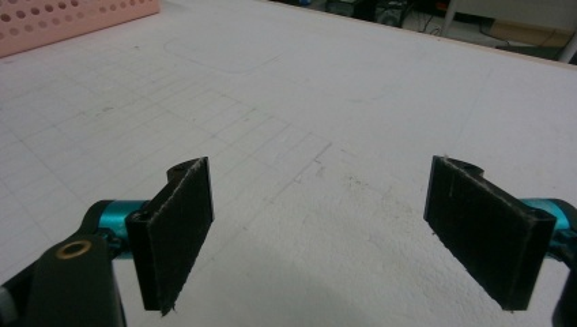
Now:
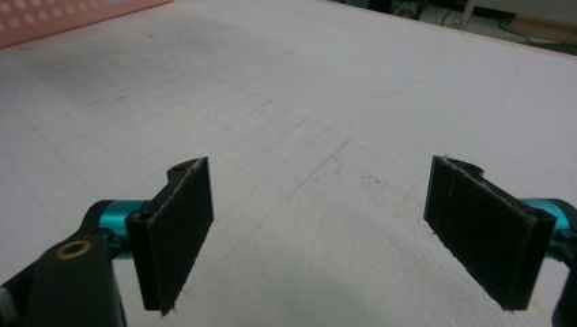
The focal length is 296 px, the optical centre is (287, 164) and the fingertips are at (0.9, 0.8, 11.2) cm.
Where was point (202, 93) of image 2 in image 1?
[188, 102]
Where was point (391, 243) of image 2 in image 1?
[370, 240]
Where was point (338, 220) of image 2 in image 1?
[320, 220]
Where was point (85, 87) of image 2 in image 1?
[72, 99]
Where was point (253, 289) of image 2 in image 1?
[240, 288]
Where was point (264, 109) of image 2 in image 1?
[249, 116]
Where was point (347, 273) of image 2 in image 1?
[329, 269]
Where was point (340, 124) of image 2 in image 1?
[322, 129]
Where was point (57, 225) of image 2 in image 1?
[46, 235]
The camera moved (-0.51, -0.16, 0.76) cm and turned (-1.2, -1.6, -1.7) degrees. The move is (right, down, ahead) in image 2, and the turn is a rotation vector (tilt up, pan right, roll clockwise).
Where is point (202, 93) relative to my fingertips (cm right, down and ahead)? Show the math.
Match in image 1: (188, 102)
Lens distortion: small
Without the rotation = (188, 102) rotated by (1.2, 1.6, 1.7) degrees = (199, 93)
Shift in x = 199 - 202 = -3 px, too small to triangulate
Depth ≈ 25.9 cm
Right of the camera = (x - centre x) × depth / focal length = (202 - 287) × 25.9 / 296 = -7.4 cm
Down from the camera = (y - centre y) × depth / focal length = (93 - 164) × 25.9 / 296 = -6.2 cm
Offset = (right, down, depth) - fingertips = (-7.4, -6.2, 25.9) - (0.9, 0.8, 11.2) = (-8.3, -7.0, 14.7) cm
If I closed now, would that point be between the fingertips? no
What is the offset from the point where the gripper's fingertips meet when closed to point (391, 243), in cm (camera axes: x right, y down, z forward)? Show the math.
Match in image 1: (370, 240)
Lens distortion: small
Without the rotation = (370, 240) rotated by (1.2, 1.6, 1.7) degrees = (376, 237)
Shift in x = 376 - 391 = -15 px
Pixels from centre = 376 - 287 = 89 px
Depth = (focal length × move right - pixels from centre × move ahead) / shift = (296 × (-0.51) - 89 × 0.76) / (-15) = (-150.96 - 67.64) / (-15) = -218.6 / (-15) = 14.6 cm
Right of the camera = (x - centre x) × depth / focal length = (391 - 287) × 14.6 / 296 = 5.1 cm
Down from the camera = (y - centre y) × depth / focal length = (243 - 164) × 14.6 / 296 = 3.9 cm
Offset = (right, down, depth) - fingertips = (5.1, 3.9, 14.6) - (0.9, 0.8, 11.2) = (4.2, 3.1, 3.4) cm
If I closed now, would that point be between the fingertips? no
